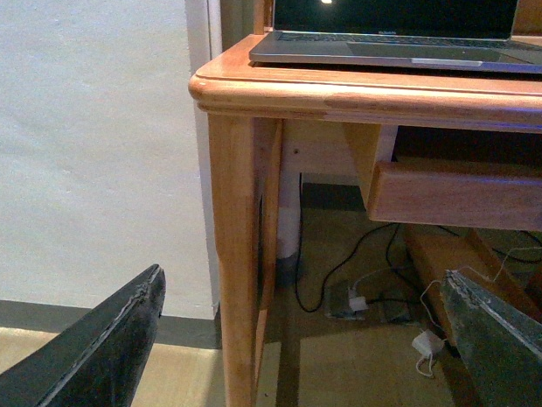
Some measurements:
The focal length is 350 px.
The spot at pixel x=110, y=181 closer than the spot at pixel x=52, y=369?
Nope.

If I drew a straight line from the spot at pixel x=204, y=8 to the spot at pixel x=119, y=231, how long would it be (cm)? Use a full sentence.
The spot at pixel x=204, y=8 and the spot at pixel x=119, y=231 sit about 46.1 cm from each other.

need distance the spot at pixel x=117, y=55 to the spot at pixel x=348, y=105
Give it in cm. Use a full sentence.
The vector from the spot at pixel x=117, y=55 to the spot at pixel x=348, y=105 has a length of 45.3 cm.

